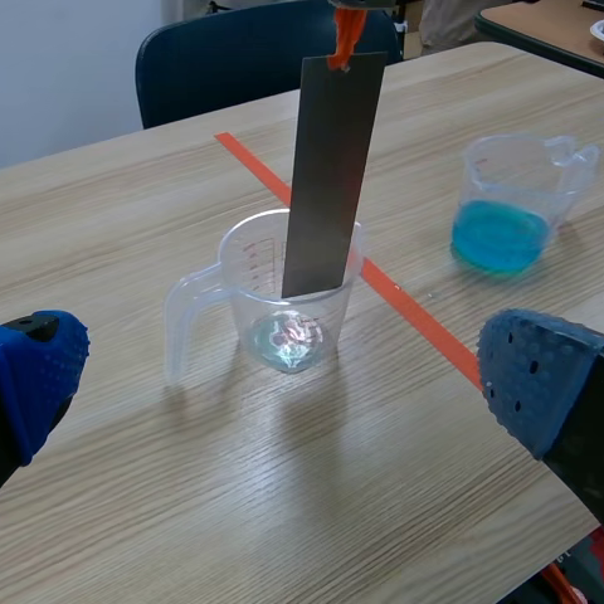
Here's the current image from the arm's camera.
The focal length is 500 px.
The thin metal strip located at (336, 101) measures 1.5 inches across.
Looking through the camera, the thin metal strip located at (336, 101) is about 9.2 inches away.
